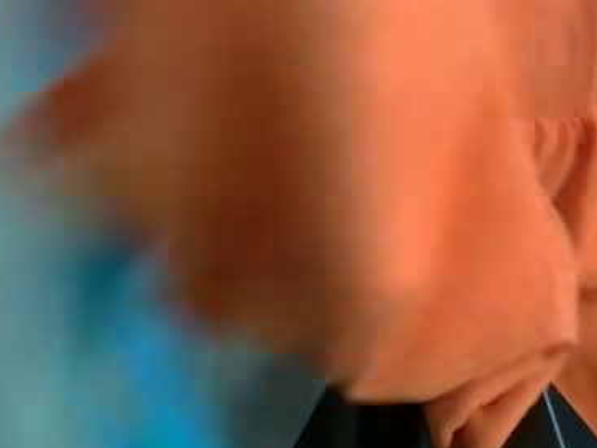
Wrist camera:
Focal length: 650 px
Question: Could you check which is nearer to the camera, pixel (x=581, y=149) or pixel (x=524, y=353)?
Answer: In the comparison between pixel (x=581, y=149) and pixel (x=524, y=353), the closer to the camera is pixel (x=524, y=353).

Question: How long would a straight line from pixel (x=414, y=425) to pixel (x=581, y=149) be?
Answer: Measured in 3D, the distance from pixel (x=414, y=425) to pixel (x=581, y=149) is 7.1 cm.

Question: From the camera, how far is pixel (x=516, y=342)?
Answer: Pixel (x=516, y=342) is at a depth of 6.6 cm.

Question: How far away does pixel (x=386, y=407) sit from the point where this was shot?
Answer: Seen from the camera, pixel (x=386, y=407) lies at a depth of 6.5 cm.

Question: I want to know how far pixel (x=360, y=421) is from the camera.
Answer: Pixel (x=360, y=421) sits 6.5 cm from the camera.

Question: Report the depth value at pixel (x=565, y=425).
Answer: In this image, the depth of pixel (x=565, y=425) is roughly 6.3 cm.

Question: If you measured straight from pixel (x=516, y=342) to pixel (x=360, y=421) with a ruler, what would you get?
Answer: The actual distance between pixel (x=516, y=342) and pixel (x=360, y=421) is close to 1.8 cm.

